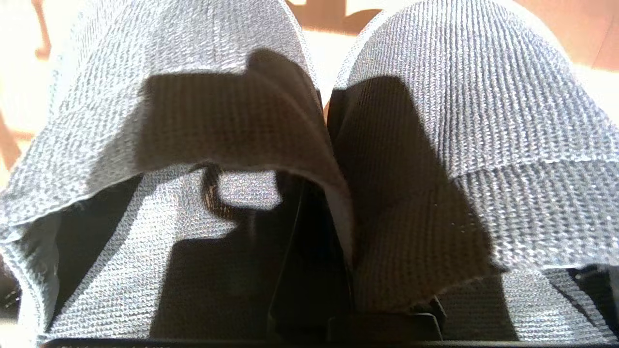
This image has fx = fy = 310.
Operator: Say the depth of the point at [320, 50]. A rough figure will do. Tell me briefly.
Robot: It's 394 millimetres away.
Operator: Give me the range from the camera to the point at [355, 23]. A rough figure will do. Tell me briefly.
Robot: 380 millimetres from the camera.
Operator: the camera and the point at [321, 72] more than 170 millimetres apart? Reply YES or NO.
Robot: YES
Operator: What depth would a depth sensor at the camera report for the point at [27, 100]? A rough figure will do. Tell me briefly.
Robot: Approximately 425 millimetres.
Operator: What's the camera depth reading for the point at [30, 85]? A rough figure will do. Tell me briefly.
Robot: 418 millimetres.
